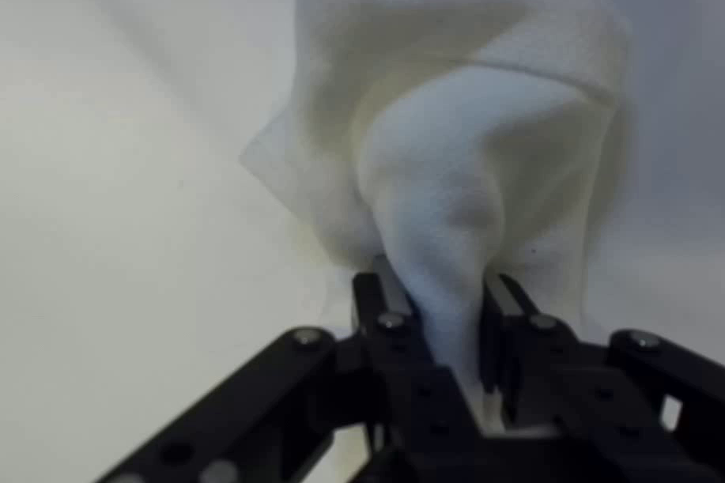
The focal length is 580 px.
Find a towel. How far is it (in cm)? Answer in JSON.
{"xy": [426, 150], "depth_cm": 14.1}
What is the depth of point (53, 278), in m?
0.237
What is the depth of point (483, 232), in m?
0.144
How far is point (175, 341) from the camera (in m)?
0.235
